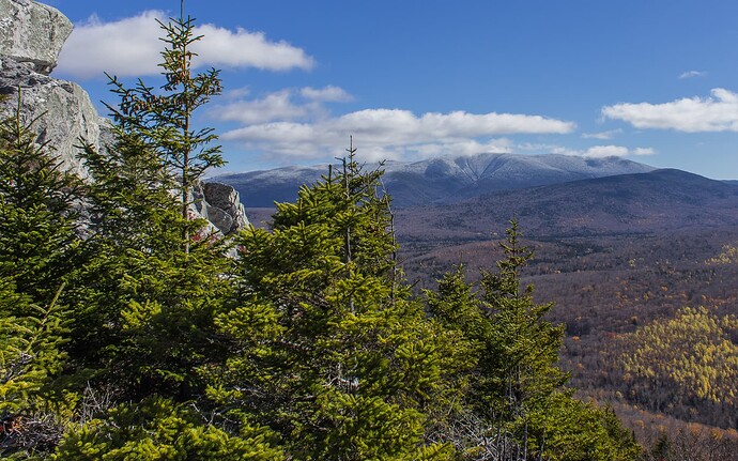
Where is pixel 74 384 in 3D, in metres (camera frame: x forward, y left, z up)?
(8.54, 5.87, -3.07)

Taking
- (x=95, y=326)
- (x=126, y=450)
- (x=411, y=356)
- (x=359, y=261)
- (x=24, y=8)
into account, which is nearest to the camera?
(x=126, y=450)

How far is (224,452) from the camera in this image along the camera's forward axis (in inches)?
265

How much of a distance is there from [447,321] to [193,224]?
46.3 ft

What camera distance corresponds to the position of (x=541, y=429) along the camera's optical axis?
64.5ft

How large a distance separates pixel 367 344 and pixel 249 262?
2951 millimetres

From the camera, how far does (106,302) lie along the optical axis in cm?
1088

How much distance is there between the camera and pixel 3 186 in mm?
9867

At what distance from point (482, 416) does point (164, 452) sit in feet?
59.5

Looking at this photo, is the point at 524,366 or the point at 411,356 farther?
the point at 524,366

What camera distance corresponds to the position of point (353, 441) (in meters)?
7.45

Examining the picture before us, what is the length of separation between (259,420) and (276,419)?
36 centimetres

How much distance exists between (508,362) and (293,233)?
14.2 m

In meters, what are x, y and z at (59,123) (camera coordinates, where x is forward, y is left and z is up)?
(22.03, 15.90, 5.49)

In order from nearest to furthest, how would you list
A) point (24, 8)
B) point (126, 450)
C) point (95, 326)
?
point (126, 450) < point (95, 326) < point (24, 8)

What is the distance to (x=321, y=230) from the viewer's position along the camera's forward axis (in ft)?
27.1

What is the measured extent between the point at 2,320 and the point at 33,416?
268cm

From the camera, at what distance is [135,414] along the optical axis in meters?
7.70

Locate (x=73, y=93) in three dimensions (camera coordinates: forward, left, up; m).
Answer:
(23.62, 16.29, 7.54)

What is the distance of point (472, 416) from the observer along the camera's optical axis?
1789cm

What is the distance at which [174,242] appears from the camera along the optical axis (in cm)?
1186

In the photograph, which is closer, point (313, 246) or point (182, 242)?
point (313, 246)

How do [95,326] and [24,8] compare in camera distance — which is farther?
[24,8]
